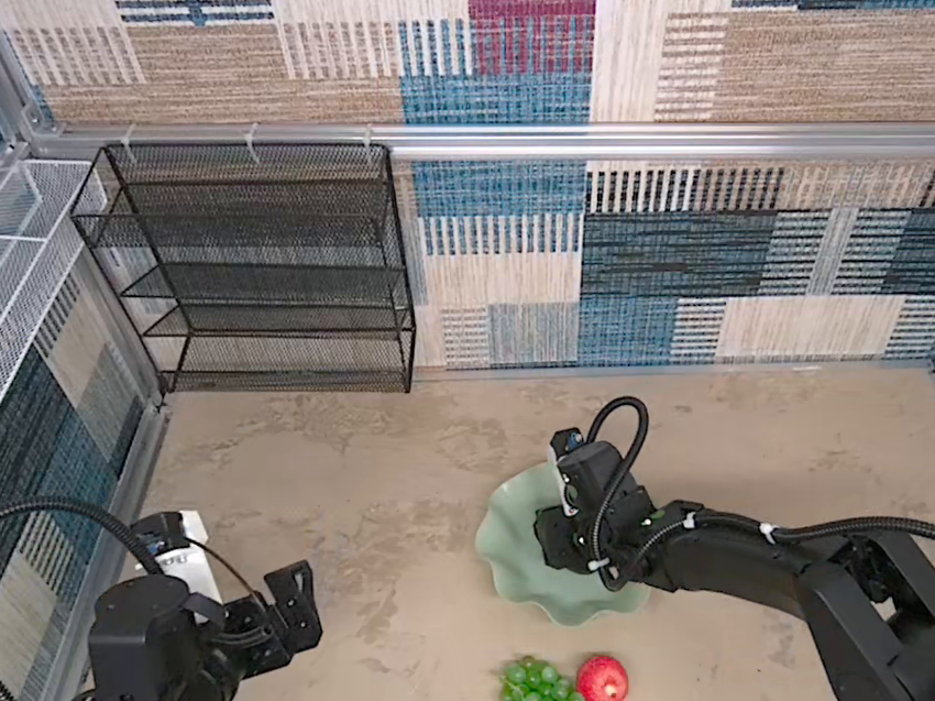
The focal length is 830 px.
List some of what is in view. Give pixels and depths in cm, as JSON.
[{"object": "red apple near grapes", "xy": [603, 681], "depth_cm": 88.0}, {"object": "black wire shelf rack", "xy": [239, 267], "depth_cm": 112.2}]
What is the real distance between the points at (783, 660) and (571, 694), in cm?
25.6
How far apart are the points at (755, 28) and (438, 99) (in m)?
0.352
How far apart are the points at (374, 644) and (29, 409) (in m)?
0.485
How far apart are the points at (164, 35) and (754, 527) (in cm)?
78.1
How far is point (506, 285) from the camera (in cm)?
116.5
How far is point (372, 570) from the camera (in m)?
1.026
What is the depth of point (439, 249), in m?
1.119
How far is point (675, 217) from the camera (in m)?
1.084
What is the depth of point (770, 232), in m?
1.107
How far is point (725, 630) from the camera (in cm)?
97.4
